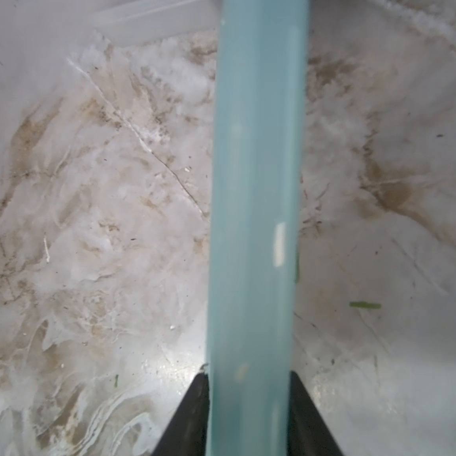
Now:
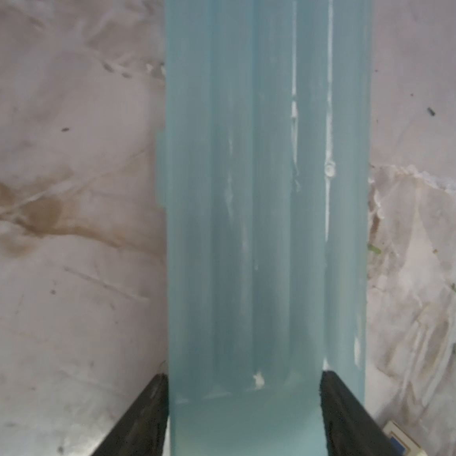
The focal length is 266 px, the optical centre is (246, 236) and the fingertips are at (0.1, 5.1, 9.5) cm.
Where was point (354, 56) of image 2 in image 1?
out of view
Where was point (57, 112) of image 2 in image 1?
[439, 120]
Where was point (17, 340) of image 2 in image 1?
[340, 274]
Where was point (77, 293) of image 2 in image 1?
[392, 261]
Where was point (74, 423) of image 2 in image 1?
[348, 350]
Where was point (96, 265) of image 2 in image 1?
[416, 247]
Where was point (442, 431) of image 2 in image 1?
out of view
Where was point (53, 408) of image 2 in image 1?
[340, 331]
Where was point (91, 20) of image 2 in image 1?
out of view
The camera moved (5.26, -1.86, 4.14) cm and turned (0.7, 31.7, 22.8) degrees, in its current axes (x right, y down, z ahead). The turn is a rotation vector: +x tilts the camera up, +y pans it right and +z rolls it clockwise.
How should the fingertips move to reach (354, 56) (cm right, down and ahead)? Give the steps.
In image 1: out of view, so can't triangulate
Depth ≈ 11.5 cm
Right of the camera ≈ 4.7 cm
Down from the camera ≈ -7.3 cm
Offset = (right, down, depth) − fingertips = (4.7, -7.3, 11.5) − (0.1, 5.1, 9.5) = (4.6, -12.4, 2.0) cm
Would closing now pinch that exact spot? no
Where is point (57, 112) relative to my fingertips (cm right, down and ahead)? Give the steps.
In image 1: (439, 120)
Lens distortion: small
With the camera's turn undone = (439, 120) rotated by (-0.7, -31.7, -22.8) degrees = (222, 112)
Disparity in x = 222 − 57 = 165 px
Pixels from centre = 222 − 246 = -24 px
Depth = (focal length × move right − pixels from centre × move ahead) ÷ disparity = (266 × 5.26 − (-24) × 4.14) ÷ 165 = (1399.16 − (-99.36)) ÷ 165 = 1498.52 ÷ 165 = 9.1 cm
Right of the camera ≈ -6.5 cm
Down from the camera ≈ -3.9 cm
Offset = (right, down, depth) − fingertips = (-6.5, -3.9, 9.1) − (0.1, 5.1, 9.5) = (-6.6, -9.0, -0.4) cm
Would closing now pinch that exact spot? no
